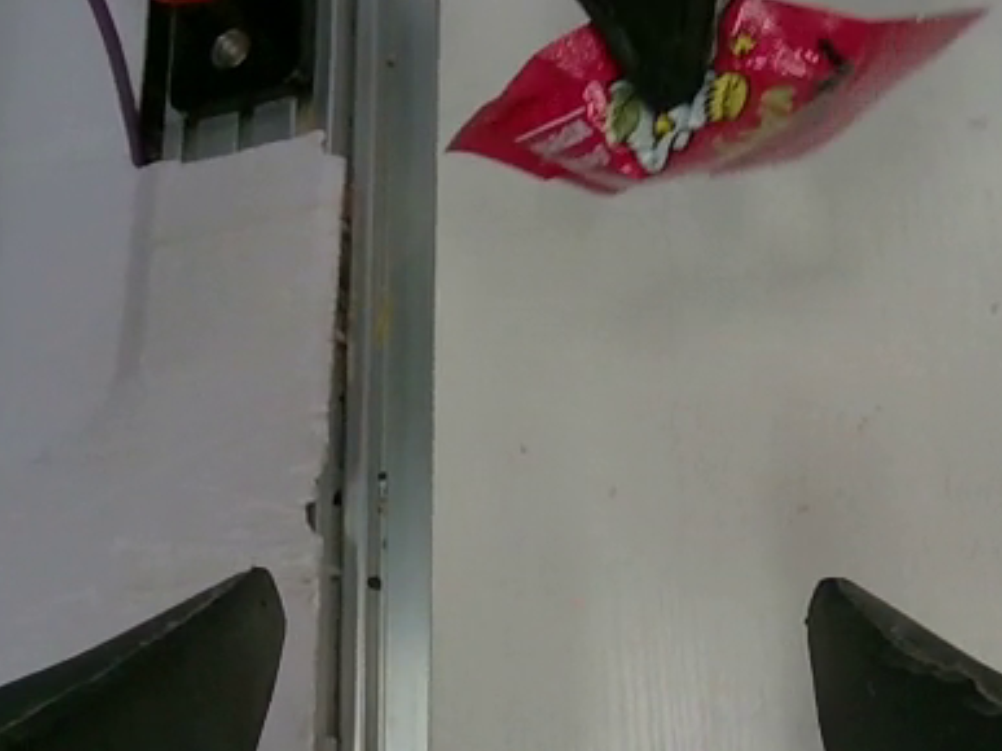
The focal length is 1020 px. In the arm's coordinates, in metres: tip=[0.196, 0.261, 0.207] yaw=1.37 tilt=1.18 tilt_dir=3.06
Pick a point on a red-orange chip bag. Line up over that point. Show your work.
Red-orange chip bag: pixel (801, 71)
Spot straight below the gripper: (728, 701)
Gap right in the picture ≈ 0.041 m
Gap up in the picture ≈ 0.122 m
Picture right, in the arm's axes = (cos(yaw), sin(yaw)) = (cos(1.37), sin(1.37)) = (0.199, 0.980)
Picture up, in the arm's axes = (-sin(yaw), cos(yaw)) = (-0.980, 0.199)
Move = gap right * picture right + gap up * picture up = 0.041 * (0.199, 0.980) + 0.122 * (-0.980, 0.199) = (-0.111, 0.064) m
Goal = tip + move = (0.196, 0.261) + (-0.111, 0.064) = (0.085, 0.325) m
Length of the move = sqrt((-0.111)^2 + 0.064^2) = 0.128 m
Lined up already (within 0.02 m)? 0.128 >= 0.02, so no
